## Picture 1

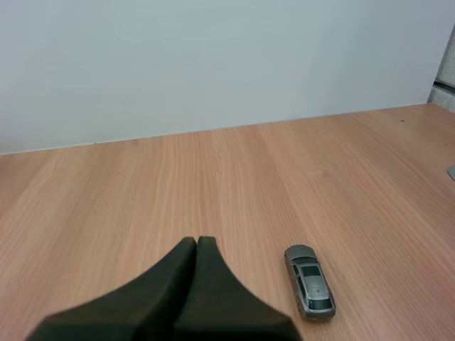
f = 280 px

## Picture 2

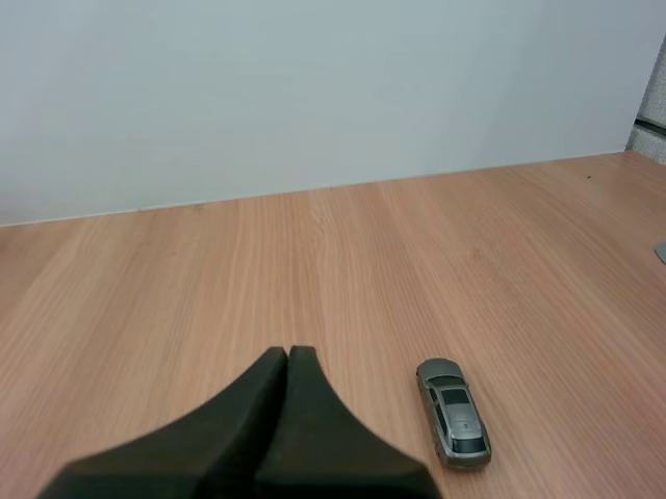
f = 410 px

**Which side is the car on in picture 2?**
right

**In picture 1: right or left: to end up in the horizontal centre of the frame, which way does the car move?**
left

